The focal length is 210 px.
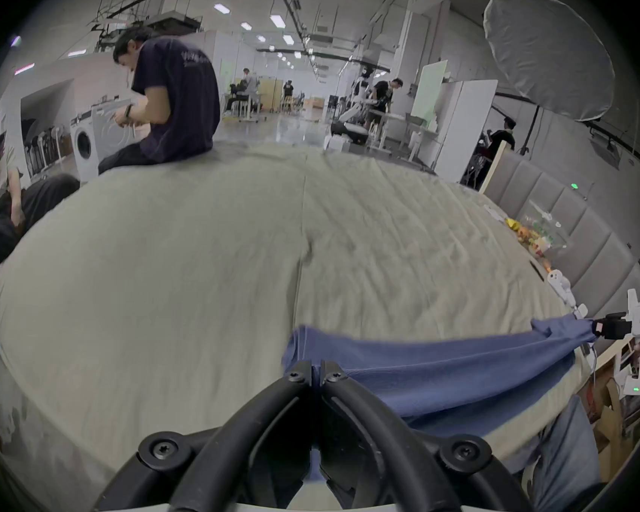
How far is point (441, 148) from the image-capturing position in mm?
2922

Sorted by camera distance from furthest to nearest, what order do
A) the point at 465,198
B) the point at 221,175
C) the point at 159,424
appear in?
the point at 465,198 → the point at 221,175 → the point at 159,424

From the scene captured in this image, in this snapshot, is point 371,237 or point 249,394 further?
point 371,237

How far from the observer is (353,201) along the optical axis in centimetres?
52.0

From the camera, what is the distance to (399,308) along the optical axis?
0.945 feet

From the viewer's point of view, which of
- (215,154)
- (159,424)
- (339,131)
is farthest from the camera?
(339,131)

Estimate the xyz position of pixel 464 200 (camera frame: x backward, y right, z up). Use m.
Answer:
(-0.814, 0.654, 0.260)

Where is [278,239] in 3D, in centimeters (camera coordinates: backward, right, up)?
(-35.3, -6.9, 2.8)

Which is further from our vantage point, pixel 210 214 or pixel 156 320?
pixel 210 214

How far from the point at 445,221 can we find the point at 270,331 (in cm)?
57.3

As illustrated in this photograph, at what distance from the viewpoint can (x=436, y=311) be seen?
29.7 cm

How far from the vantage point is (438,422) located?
161 millimetres

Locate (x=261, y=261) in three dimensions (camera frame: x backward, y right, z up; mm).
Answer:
(-308, -87, -7)

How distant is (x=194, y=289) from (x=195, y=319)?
1.87 inches

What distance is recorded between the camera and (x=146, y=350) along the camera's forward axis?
0.169 meters

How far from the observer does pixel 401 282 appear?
13.04 inches

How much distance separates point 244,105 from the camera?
443.8 cm

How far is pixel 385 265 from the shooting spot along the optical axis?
0.355 metres

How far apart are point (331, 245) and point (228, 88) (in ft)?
23.490

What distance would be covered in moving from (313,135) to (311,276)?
415.9 centimetres

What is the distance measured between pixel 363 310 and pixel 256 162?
1.952 feet

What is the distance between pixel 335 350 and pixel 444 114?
419.6 centimetres

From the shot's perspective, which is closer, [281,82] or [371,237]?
[371,237]
